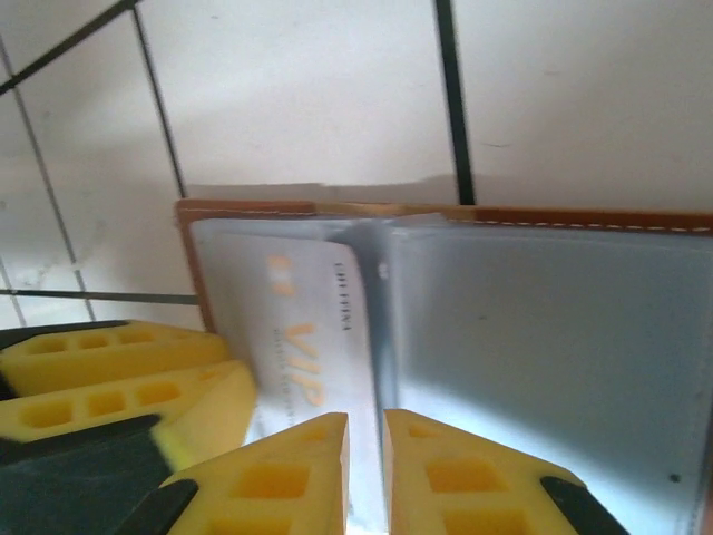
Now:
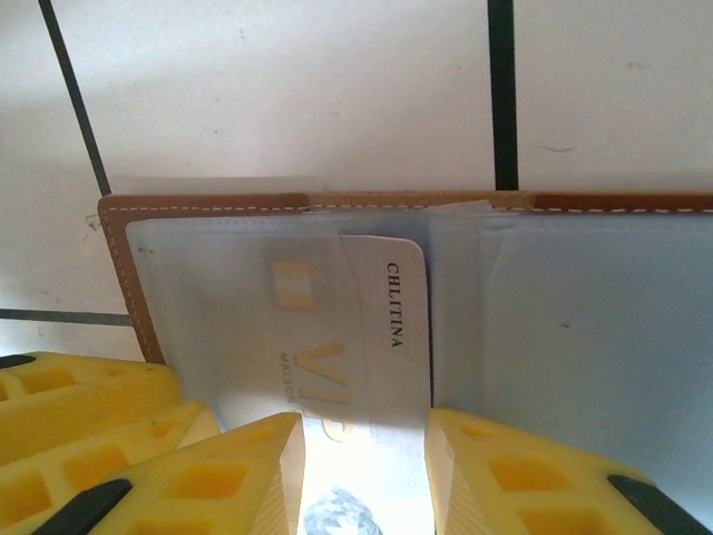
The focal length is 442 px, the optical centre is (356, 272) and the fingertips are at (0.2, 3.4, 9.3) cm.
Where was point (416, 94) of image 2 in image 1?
[392, 108]
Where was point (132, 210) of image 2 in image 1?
[196, 210]
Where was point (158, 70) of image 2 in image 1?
[219, 104]
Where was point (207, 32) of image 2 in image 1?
[251, 74]
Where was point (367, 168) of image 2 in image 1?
[360, 172]
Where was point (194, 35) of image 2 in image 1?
[242, 76]
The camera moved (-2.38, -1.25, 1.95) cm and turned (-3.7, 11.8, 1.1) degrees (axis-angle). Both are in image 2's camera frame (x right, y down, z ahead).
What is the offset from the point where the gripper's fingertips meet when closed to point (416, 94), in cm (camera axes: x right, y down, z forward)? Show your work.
Match in image 1: (392, 108)
Lens distortion: small
Corrected for the turn = (392, 108) rotated by (3.7, -11.8, -1.1) degrees = (297, 74)
Shift in x = 297 - 416 = -119 px
Pixels from centre = 297 - 356 = -59 px
Depth = (focal length * move right - pixels from centre * move ahead) / shift = (442 * (-2.38) - (-59) * 1.95) / (-119) = (-1051.96 - (-115.05)) / (-119) = -936.91 / (-119) = 7.9 cm
Right of the camera = (x - centre x) * depth / focal length = (416 - 356) * 7.9 / 442 = 1.1 cm
Down from the camera = (y - centre y) * depth / focal length = (94 - 272) * 7.9 / 442 = -3.2 cm
Offset = (right, down, depth) - fingertips = (1.1, -3.2, 7.9) - (0.2, 3.4, 9.3) = (0.9, -6.6, -1.4) cm
Between the fingers? no
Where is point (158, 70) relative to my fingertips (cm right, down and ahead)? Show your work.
Match in image 1: (219, 104)
Lens distortion: small
Corrected for the turn = (219, 104) rotated by (3.7, -11.8, -1.1) degrees = (101, 56)
Shift in x = 101 - 158 = -57 px
Pixels from centre = 101 - 356 = -255 px
Depth = (focal length * move right - pixels from centre * move ahead) / shift = (442 * (-2.38) - (-255) * 1.95) / (-57) = (-1051.96 - (-497.25)) / (-57) = -554.71 / (-57) = 9.7 cm
Right of the camera = (x - centre x) * depth / focal length = (158 - 356) * 9.7 / 442 = -4.3 cm
Down from the camera = (y - centre y) * depth / focal length = (70 - 272) * 9.7 / 442 = -4.4 cm
Offset = (right, down, depth) - fingertips = (-4.3, -4.4, 9.7) - (0.2, 3.4, 9.3) = (-4.5, -7.8, 0.4) cm
Between the fingers? no
